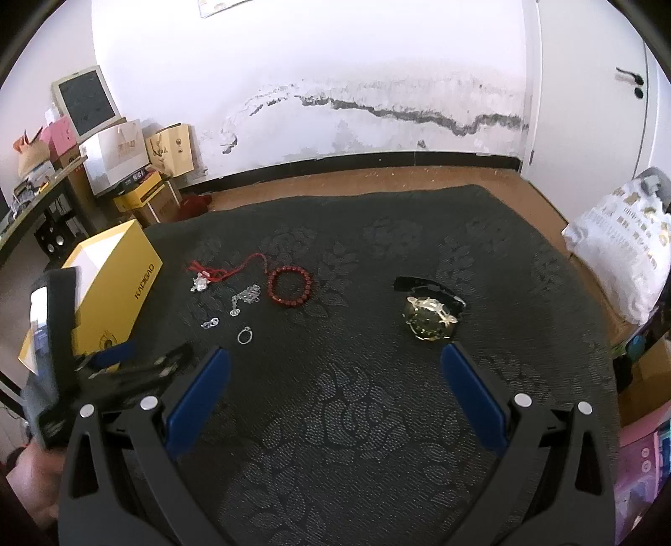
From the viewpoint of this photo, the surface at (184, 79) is 40.7 in away.
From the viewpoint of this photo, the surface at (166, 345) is 11.1 in away.
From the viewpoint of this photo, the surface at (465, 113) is 47.9 in away.
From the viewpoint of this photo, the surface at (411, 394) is 8.5 in away.
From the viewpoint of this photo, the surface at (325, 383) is 9.3 in away.
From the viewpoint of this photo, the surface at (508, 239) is 13.4 in away.
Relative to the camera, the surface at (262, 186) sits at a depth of 61.9 in.
